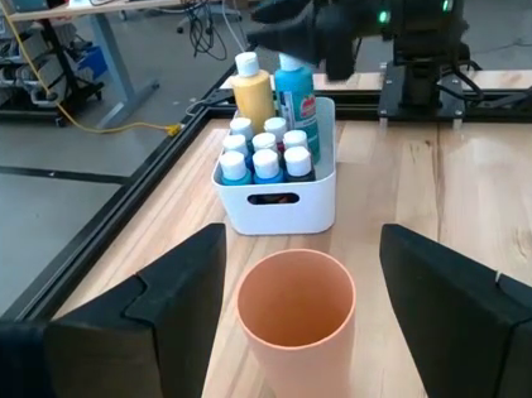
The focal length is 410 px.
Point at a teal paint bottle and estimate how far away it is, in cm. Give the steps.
Location: (295, 75)
Edges: (281, 109), (315, 105)
Size in the image = √((315 - 281)² + (109 - 105)²) = 34 px
Physical size ≈ 4.0 cm
Distance from the camera = focal length · physical size / size in the image = 410 · 4.0 / 34 = 48.2 cm
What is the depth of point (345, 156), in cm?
59.6
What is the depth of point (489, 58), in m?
2.71
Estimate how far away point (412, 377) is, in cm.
33.1
